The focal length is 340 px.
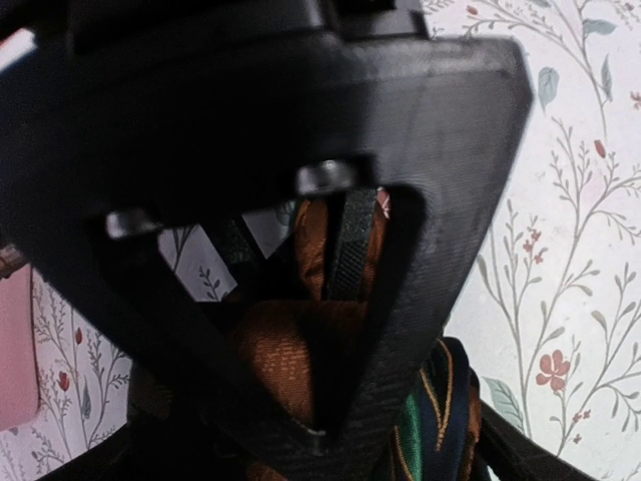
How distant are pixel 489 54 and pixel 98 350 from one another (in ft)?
0.579

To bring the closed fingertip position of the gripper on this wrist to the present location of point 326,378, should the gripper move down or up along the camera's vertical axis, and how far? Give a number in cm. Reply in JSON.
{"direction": "up", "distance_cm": 2.6}

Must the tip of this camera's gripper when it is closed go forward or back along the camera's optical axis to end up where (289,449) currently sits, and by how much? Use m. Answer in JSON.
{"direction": "back", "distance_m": 0.042}

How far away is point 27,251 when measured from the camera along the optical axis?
0.102 ft

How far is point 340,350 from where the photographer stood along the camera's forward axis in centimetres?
6.2

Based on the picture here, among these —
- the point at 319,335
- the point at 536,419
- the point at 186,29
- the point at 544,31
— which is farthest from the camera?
the point at 544,31

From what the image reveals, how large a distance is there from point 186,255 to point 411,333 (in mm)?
111

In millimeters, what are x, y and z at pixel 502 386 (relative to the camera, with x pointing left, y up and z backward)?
(-66, -54, -101)

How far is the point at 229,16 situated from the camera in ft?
0.083

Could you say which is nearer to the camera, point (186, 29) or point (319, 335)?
point (186, 29)

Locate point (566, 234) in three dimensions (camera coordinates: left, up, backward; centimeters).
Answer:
(-9.4, 0.0, -10.5)

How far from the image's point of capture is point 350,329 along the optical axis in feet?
0.212

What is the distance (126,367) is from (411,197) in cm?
14.8

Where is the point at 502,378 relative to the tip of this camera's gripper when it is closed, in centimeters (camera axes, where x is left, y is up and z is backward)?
(-6.5, 0.1, -0.8)

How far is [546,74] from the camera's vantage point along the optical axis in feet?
0.382

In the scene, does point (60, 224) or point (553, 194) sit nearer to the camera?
point (60, 224)

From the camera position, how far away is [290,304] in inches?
2.77

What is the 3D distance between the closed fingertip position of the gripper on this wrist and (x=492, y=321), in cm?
6.6

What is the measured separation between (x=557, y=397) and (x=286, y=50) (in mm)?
138

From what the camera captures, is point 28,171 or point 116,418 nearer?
point 28,171

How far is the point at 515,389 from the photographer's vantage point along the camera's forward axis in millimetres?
100

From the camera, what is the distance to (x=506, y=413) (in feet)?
0.325

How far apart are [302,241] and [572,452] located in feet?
0.447

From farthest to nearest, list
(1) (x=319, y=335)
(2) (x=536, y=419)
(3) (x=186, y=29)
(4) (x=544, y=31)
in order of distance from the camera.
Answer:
(4) (x=544, y=31) → (2) (x=536, y=419) → (1) (x=319, y=335) → (3) (x=186, y=29)

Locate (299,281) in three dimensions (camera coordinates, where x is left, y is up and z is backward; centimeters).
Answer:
(0.6, -1.4, -10.9)

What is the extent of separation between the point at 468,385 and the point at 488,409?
20mm

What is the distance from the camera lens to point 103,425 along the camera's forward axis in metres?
0.127
